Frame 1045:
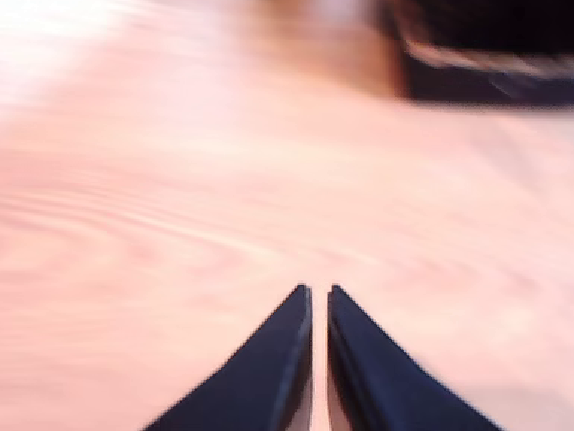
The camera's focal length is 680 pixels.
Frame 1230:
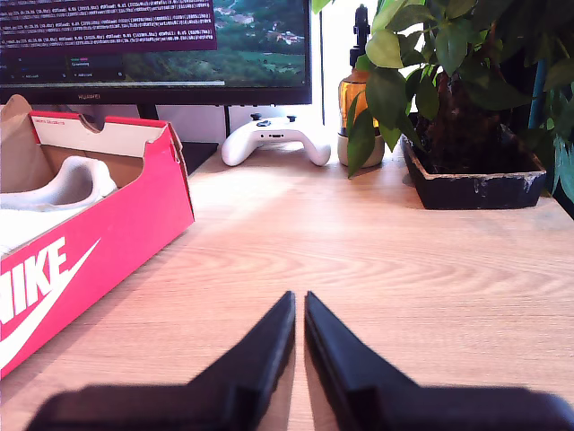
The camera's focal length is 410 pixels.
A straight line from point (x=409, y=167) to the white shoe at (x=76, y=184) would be 371 millimetres long.
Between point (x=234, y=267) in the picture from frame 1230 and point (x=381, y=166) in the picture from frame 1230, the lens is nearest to point (x=234, y=267) in the picture from frame 1230.
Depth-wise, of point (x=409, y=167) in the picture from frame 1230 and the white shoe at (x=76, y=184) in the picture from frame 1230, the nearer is the white shoe at (x=76, y=184) in the picture from frame 1230.
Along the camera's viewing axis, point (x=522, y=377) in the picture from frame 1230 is 258 millimetres out.
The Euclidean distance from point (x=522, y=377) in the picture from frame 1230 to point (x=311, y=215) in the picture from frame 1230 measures 248 millimetres.
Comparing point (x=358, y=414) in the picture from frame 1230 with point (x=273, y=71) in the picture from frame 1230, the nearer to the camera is point (x=358, y=414) in the picture from frame 1230.
